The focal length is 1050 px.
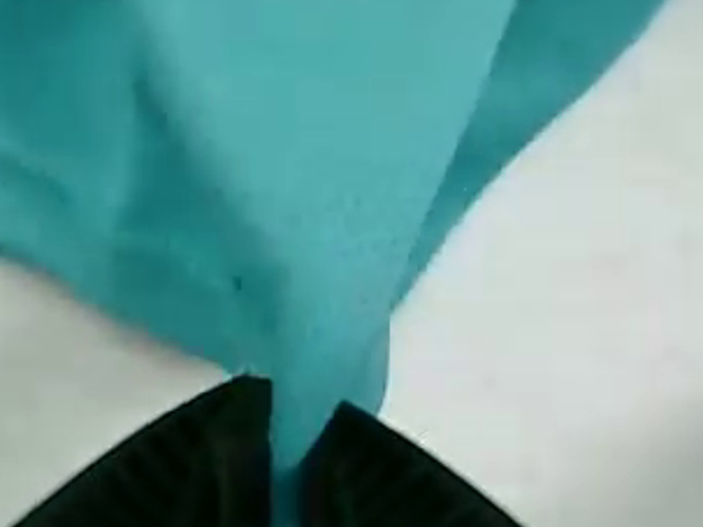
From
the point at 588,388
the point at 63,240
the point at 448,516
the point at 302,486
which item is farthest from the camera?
the point at 588,388

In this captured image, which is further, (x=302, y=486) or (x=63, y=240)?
(x=63, y=240)

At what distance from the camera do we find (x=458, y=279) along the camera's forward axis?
0.584 ft

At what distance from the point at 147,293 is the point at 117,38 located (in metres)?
0.040

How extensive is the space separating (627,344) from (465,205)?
0.043 m

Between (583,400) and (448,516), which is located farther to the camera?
(583,400)

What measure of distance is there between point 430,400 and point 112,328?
0.057 m

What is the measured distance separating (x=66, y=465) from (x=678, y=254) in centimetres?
11.3

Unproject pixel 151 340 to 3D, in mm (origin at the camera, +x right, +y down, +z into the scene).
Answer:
(-33, 13, 174)

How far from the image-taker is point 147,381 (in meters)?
0.178

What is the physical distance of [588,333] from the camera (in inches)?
7.35

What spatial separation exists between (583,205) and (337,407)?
0.066m

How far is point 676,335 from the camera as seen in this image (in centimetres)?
19.0

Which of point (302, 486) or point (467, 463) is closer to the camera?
point (302, 486)

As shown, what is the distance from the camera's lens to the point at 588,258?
0.592ft

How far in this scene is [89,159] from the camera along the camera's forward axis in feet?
0.523

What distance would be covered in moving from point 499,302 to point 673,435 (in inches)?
1.87

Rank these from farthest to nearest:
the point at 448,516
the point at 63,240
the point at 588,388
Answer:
the point at 588,388, the point at 63,240, the point at 448,516

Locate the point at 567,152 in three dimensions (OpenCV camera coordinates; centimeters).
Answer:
(3.5, -1.8, 17.1)

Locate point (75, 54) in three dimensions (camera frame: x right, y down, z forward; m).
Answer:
(-0.041, -0.031, 0.156)

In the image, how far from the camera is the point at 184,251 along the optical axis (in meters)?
0.164

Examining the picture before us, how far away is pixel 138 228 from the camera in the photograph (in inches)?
6.41

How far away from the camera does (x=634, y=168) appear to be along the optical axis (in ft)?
0.573
